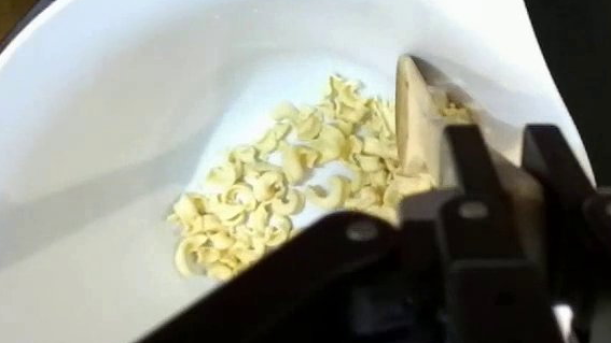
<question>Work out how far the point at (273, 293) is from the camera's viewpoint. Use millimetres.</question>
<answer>108</answer>
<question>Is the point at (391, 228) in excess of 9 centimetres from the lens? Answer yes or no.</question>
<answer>yes</answer>
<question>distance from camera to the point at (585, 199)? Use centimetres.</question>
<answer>13.3</answer>
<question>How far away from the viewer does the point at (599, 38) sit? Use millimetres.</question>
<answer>433</answer>
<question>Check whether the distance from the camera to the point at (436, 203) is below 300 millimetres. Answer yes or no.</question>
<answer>yes</answer>
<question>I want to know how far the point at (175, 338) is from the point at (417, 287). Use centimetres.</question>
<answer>4.0</answer>
